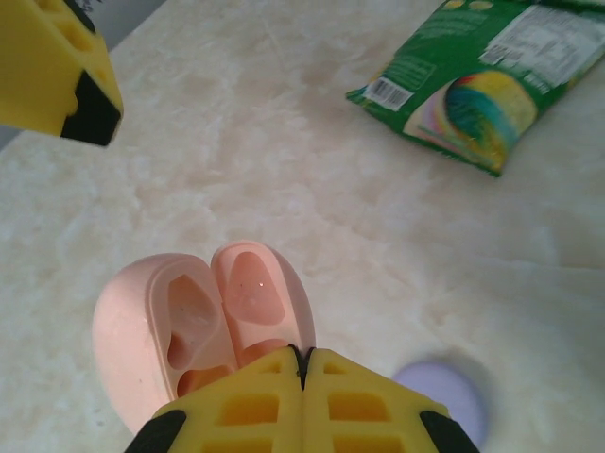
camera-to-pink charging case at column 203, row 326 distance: 87 mm.
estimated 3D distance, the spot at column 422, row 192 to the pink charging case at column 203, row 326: 206 mm.
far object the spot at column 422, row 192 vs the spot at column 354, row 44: The spot at column 354, row 44.
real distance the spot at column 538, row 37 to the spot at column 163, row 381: 305 mm.
